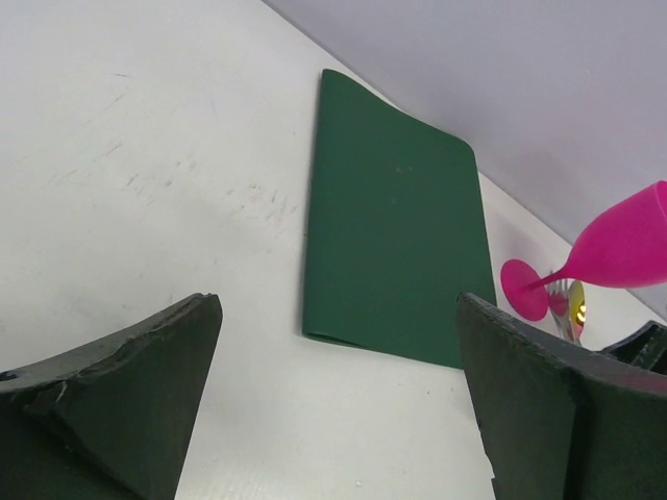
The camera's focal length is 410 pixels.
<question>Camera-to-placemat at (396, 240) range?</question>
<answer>It's 39.5cm away.</answer>
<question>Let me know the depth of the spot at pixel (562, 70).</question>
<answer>I'd estimate 41.5cm.</answer>
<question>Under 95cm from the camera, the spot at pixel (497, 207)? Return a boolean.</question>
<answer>True</answer>
